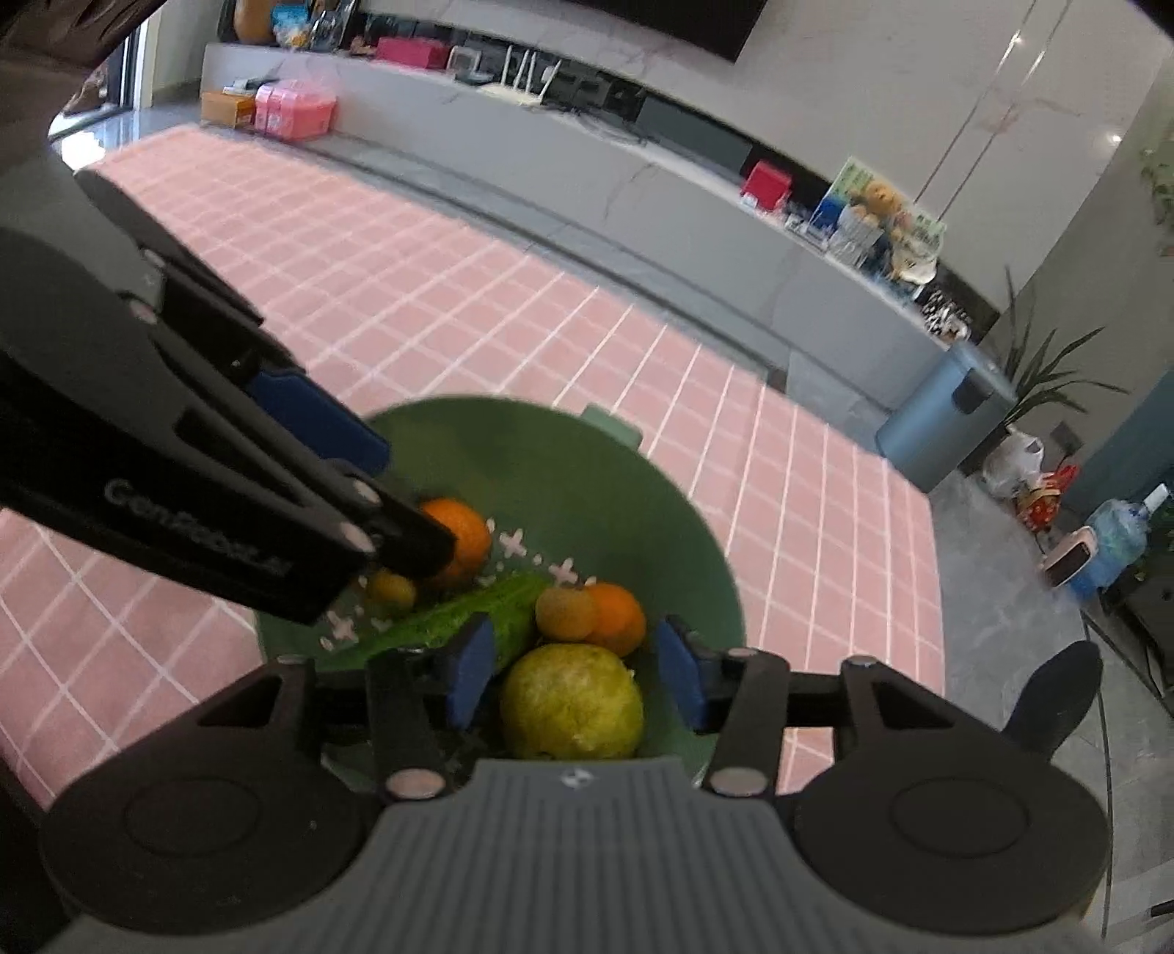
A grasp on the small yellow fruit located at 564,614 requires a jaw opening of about 1.0 inches.
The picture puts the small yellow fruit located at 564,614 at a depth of 8.8 inches.
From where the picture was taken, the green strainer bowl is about 11.0 inches away.
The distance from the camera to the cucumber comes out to 9.1 inches.
